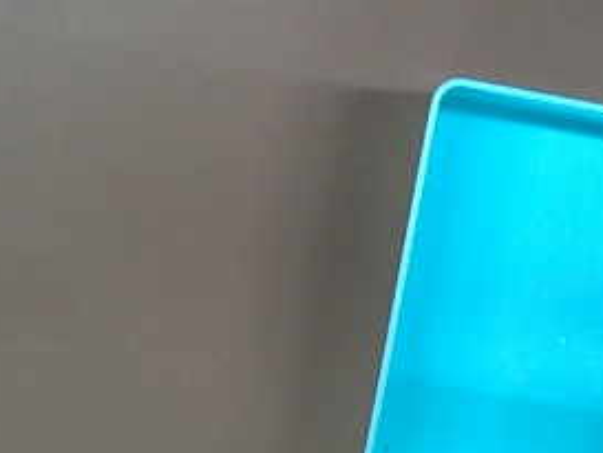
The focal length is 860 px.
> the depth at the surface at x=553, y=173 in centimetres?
The depth is 54.3cm.
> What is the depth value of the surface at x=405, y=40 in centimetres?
About 53.6cm.
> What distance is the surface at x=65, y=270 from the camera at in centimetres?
58.3cm from the camera.
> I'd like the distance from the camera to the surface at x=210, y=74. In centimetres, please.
Looks like 55.1cm.
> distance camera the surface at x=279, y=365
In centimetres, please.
Maybe 58.1cm.
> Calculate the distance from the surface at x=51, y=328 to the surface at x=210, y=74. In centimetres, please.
approx 20.0cm
